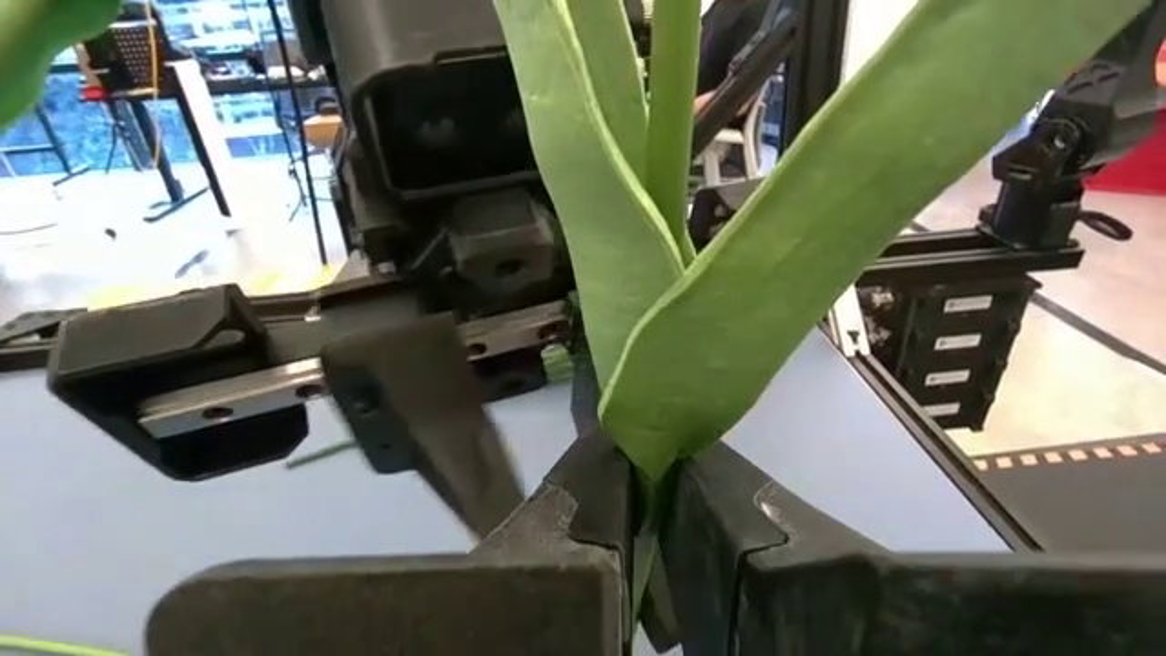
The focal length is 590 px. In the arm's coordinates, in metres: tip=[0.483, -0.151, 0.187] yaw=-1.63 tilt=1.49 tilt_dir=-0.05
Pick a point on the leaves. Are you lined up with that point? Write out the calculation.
Leaves: at (638, 447)
Spot straight below the gripper: (643, 436)
Error right in the picture: about -0.003 m
Error up in the picture: about -0.021 m
Picture right, in the arm's axes = (cos(yaw), sin(yaw)) = (cos(-1.63), sin(-1.63)) = (-0.059, -0.998)
Picture up, in the arm's axes = (-sin(yaw), cos(yaw)) = (0.998, -0.059)
Move = error right * picture right + error up * picture up = -0.003 * (-0.059, -0.998) + (-0.021) * (0.998, -0.059) = (-0.021, 0.004) m
New position = tip + move = (0.483, -0.151) + (-0.021, 0.004) = (0.462, -0.147) m
Length of the move = sqrt((-0.021)^2 + 0.004^2) = 0.021 m
Lined up (within 0.02 m)? 0.021 >= 0.02, so no
